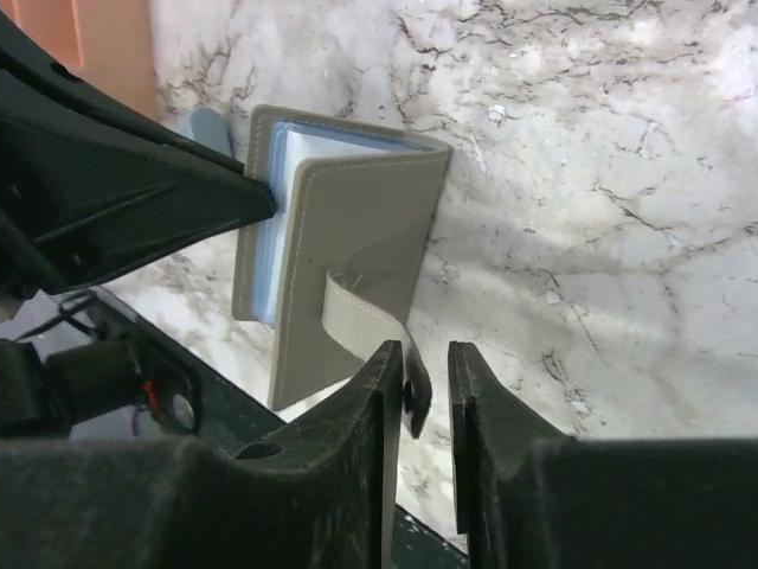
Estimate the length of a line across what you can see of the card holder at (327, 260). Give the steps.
True size ≈ 10.6 cm
Edges: (327, 386), (351, 121)
Size in the image = √((351 − 327)² + (386 − 121)²) = 266 px
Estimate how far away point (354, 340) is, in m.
0.170
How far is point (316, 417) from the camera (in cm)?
8.9
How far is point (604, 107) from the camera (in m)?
0.173
